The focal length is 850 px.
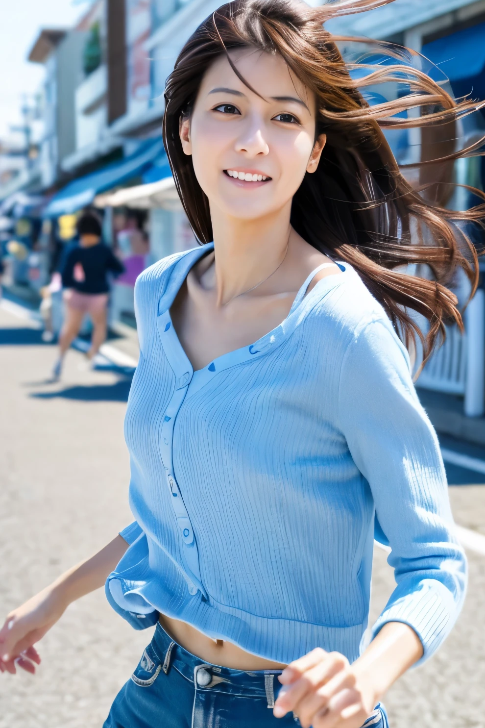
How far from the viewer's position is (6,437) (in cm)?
685

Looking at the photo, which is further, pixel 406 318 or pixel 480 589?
pixel 480 589

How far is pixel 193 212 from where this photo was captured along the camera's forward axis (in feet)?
5.94

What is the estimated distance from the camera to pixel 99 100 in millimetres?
24059

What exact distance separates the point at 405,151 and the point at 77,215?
60.7 feet

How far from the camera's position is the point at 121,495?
5.25 meters

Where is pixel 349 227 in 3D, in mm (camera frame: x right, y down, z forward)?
(205, -261, 1616)

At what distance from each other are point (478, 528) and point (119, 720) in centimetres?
337

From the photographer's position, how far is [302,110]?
1.35 meters

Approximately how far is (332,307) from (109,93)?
859 inches

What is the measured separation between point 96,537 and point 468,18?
6.56m

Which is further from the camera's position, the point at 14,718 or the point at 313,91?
the point at 14,718

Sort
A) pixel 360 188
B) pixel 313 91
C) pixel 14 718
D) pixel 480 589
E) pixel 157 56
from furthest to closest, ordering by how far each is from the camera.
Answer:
pixel 480 589 → pixel 14 718 → pixel 157 56 → pixel 360 188 → pixel 313 91

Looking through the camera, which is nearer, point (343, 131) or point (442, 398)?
point (343, 131)

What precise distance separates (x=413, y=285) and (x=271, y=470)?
1.56ft

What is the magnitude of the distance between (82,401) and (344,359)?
7.61m

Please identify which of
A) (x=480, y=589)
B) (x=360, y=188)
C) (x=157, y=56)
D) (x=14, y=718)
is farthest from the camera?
(x=480, y=589)

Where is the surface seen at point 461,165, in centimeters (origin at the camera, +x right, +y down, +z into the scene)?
(200, -181, 772)

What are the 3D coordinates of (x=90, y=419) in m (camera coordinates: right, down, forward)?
(-1.36, 0.50, 7.61)

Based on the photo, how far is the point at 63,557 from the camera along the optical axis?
13.8ft

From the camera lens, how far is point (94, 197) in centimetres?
1741

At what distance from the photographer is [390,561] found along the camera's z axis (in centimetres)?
118

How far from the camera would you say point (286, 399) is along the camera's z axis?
3.98ft
